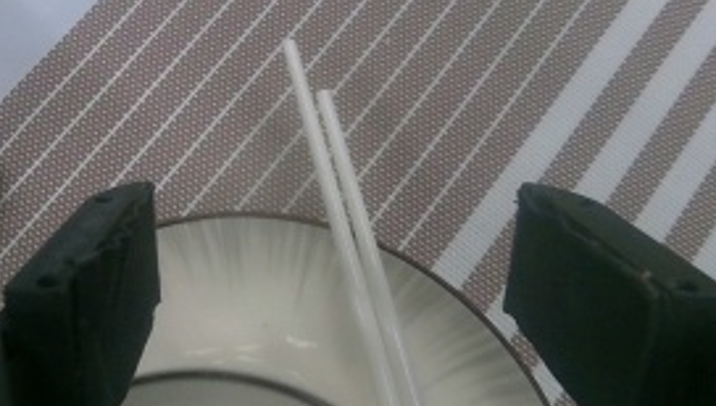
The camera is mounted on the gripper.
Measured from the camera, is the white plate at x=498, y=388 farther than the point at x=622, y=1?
no
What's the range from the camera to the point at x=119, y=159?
about 18.7 cm
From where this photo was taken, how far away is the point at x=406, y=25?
about 20.9 cm
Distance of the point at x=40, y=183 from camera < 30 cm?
yes
